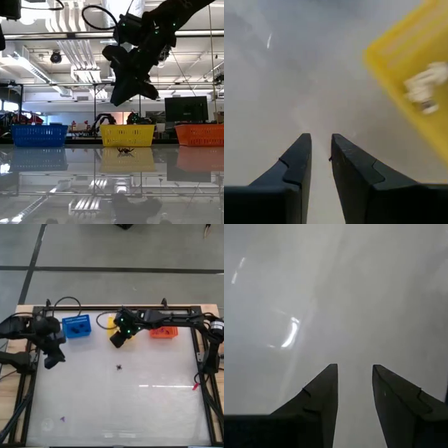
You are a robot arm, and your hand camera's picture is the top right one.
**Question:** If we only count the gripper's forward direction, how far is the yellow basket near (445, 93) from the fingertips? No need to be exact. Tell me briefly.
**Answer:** About 74 millimeters along the axis.

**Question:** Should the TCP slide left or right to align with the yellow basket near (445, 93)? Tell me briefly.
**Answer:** My answer: right.

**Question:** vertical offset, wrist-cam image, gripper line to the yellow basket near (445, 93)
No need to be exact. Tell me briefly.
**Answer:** 9 millimeters up in the tool frame.

